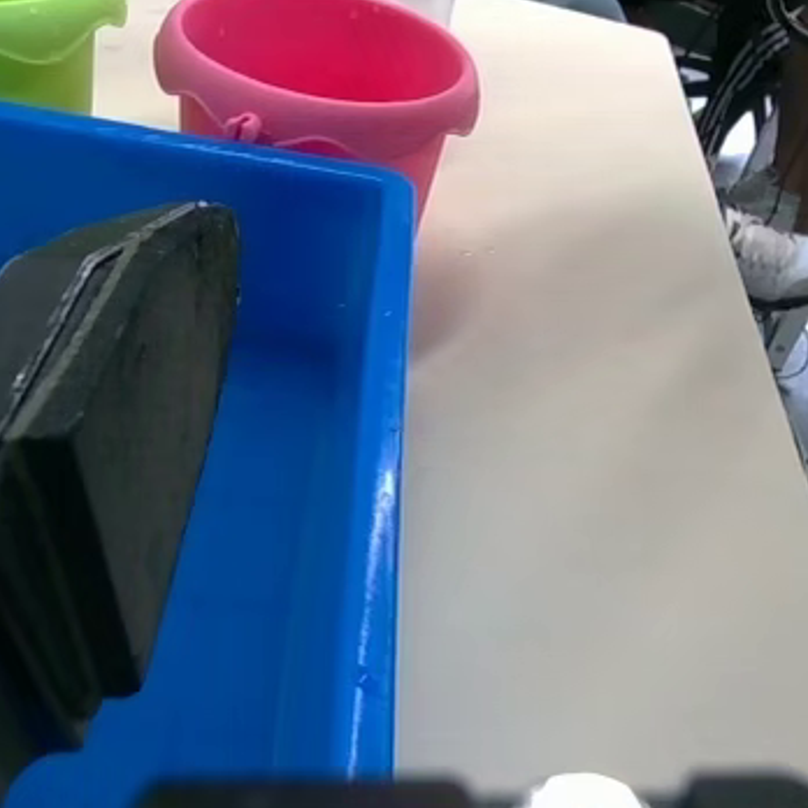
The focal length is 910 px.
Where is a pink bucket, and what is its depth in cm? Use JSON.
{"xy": [284, 63], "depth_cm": 37.6}
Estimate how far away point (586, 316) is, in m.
0.388
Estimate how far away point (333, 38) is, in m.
0.381
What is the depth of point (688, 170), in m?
0.526
